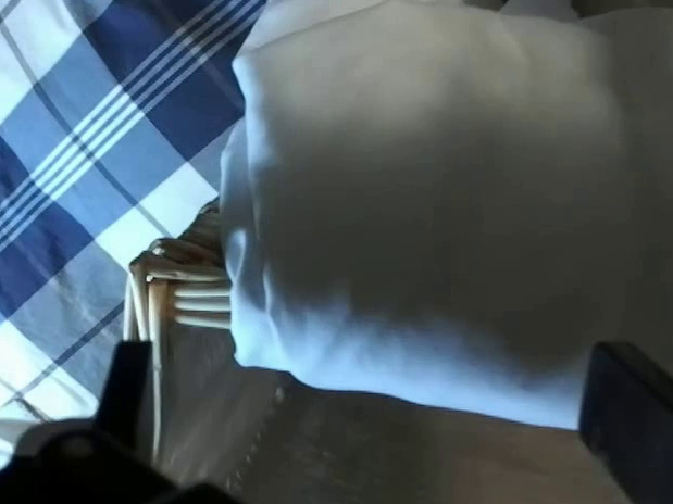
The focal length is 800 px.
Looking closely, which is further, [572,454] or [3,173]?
[3,173]

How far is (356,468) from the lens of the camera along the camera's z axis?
24.98 inches

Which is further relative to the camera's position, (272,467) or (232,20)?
(232,20)

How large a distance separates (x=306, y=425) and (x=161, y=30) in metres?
0.391

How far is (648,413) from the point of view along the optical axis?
5.67 inches

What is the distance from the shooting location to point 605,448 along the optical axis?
15.9 centimetres

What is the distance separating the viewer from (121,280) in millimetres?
859

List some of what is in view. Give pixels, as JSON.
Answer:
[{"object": "cloth", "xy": [523, 188]}]

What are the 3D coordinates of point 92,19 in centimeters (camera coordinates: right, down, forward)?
(-23.5, -22.6, 75.6)

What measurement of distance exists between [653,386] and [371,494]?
0.498 m

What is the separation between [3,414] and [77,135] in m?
0.392

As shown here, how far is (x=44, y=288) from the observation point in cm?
88.0

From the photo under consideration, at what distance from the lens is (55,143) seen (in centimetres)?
81.1

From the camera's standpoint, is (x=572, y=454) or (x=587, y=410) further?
(x=572, y=454)

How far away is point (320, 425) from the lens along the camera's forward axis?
670 mm

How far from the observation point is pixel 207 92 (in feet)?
2.500

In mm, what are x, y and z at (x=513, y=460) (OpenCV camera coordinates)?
(140, 168, 662)

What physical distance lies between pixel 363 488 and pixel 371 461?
1.21 inches
